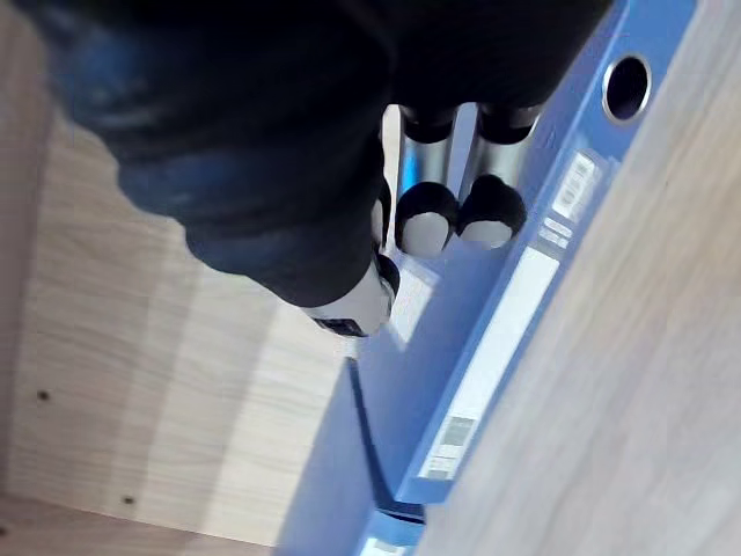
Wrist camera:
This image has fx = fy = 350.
- How long is the label at pixel (536, 269) in reality?
- Roughly 149mm.
- What distance separates the label at pixel (536, 269) from the camera?
- Roughly 179mm.
